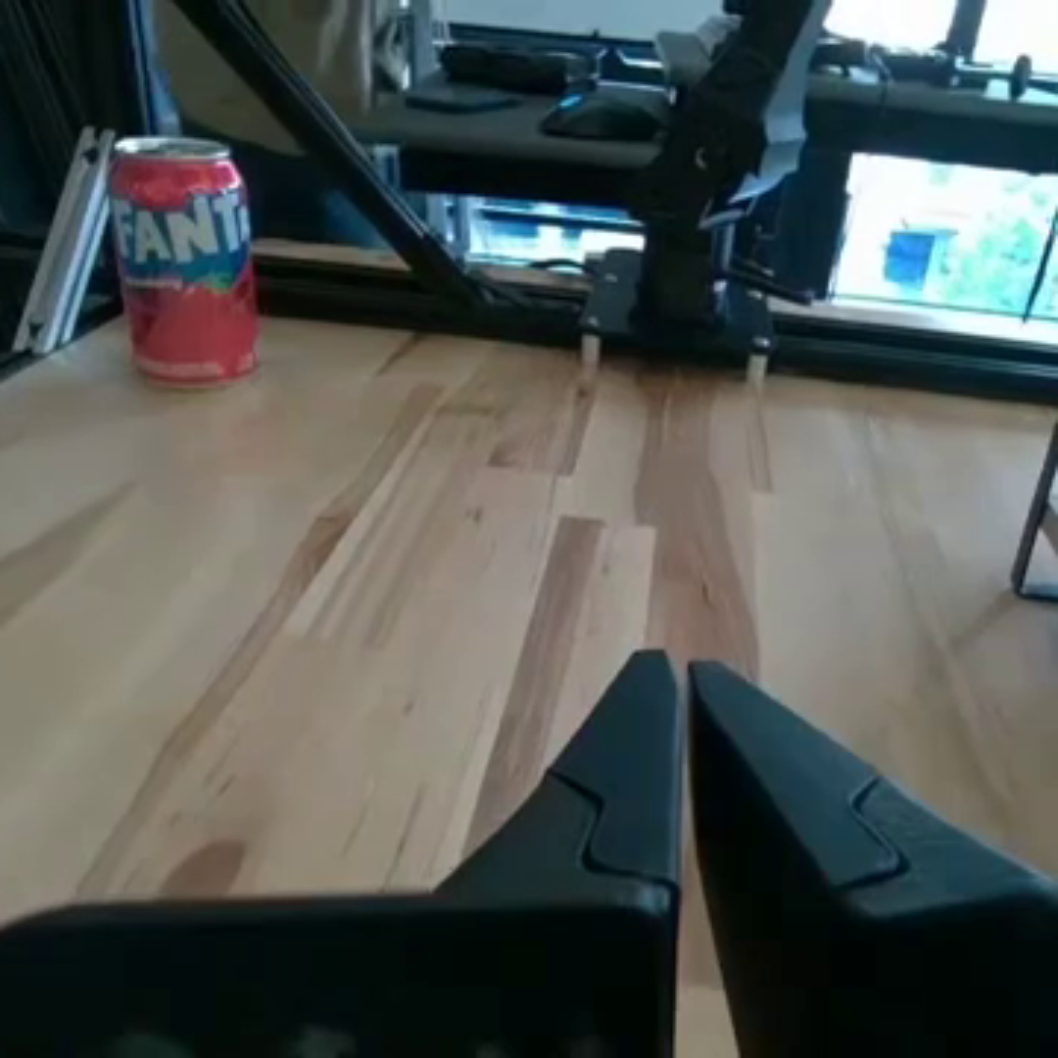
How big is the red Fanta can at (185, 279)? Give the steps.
Physical size: about 12.5 cm
Opposite edges: (173, 138), (195, 387)
Size in pixels = sqrt((195 - 173)^2 + (387 - 138)^2) = 250 px
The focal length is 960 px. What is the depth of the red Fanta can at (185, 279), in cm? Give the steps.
Distance = focal length * physical size / size in pixels = 960 * 12.5 / 250 = 48.0 cm
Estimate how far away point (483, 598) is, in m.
0.377
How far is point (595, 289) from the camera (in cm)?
66.4
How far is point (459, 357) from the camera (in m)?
0.602
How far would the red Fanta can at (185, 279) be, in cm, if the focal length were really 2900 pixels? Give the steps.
Distance = focal length * physical size / size in pixels = 2900 * 12.5 / 250 = 145.0 cm
